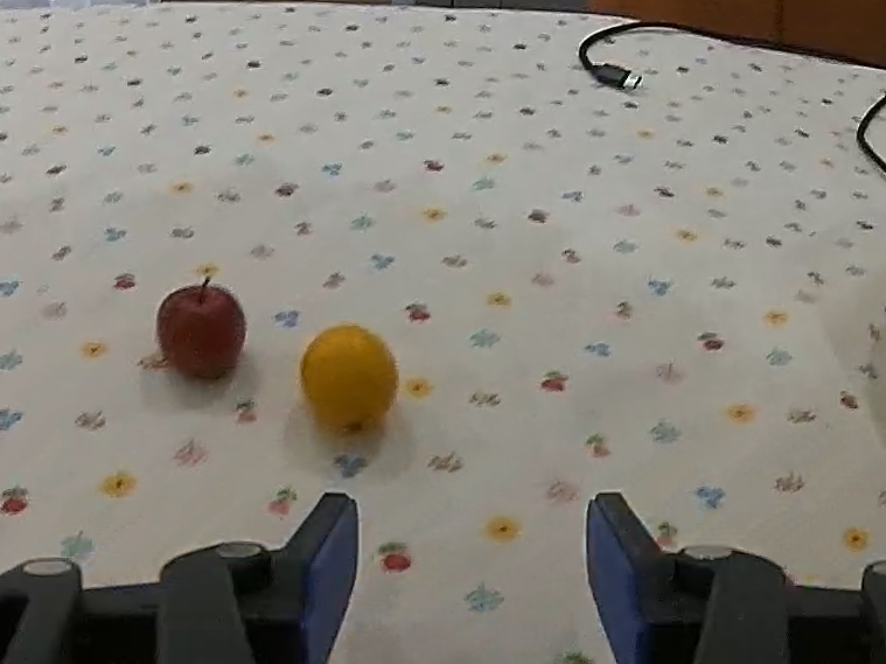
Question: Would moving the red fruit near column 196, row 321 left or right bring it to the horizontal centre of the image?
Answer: right

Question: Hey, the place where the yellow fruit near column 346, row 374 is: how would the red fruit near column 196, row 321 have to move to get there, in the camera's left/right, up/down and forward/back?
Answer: right: 1.6 inches / down: 0.5 inches / back: 0.3 inches

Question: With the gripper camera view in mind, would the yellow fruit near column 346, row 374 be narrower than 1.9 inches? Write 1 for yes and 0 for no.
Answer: 1

